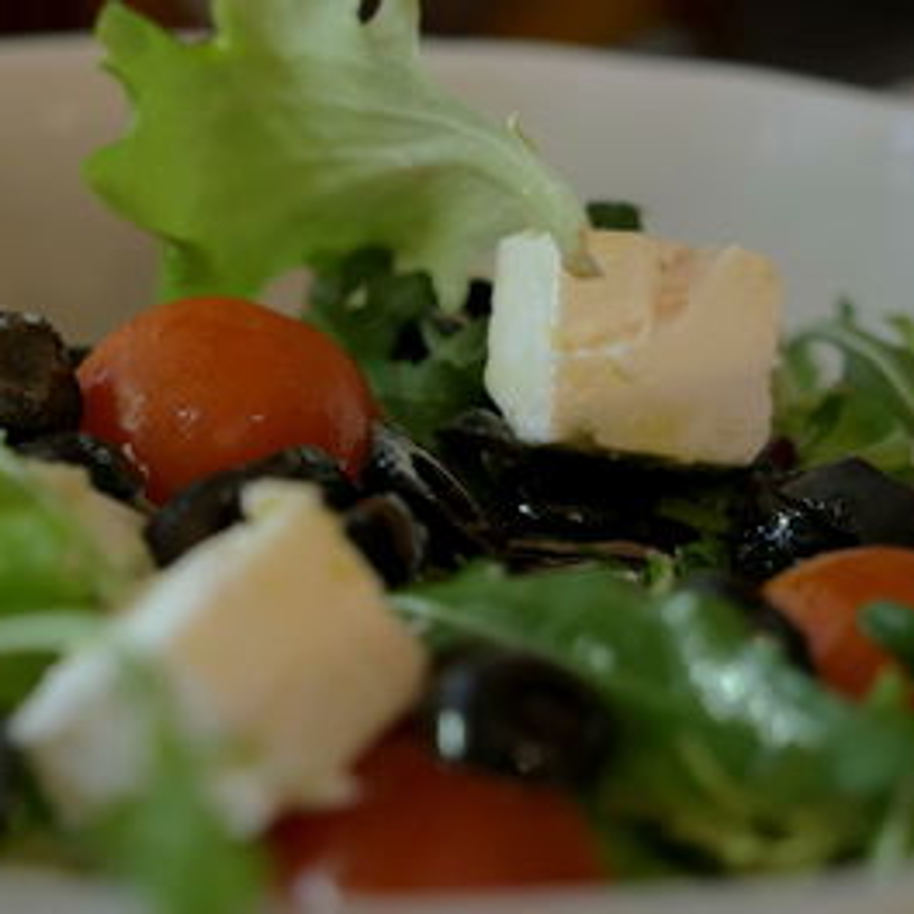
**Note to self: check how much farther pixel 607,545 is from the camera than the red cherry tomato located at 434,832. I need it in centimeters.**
~7.7 cm

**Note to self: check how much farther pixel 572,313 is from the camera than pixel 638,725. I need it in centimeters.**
~7.0 cm

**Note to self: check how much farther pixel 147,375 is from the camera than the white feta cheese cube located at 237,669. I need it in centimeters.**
~8.4 cm

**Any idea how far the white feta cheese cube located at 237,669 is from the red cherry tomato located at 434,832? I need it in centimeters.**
~2.0 cm

